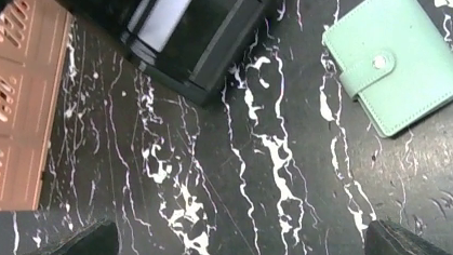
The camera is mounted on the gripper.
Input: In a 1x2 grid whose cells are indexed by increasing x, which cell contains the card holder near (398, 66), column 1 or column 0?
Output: Column 1
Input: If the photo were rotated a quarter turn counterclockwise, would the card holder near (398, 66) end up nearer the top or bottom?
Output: Top
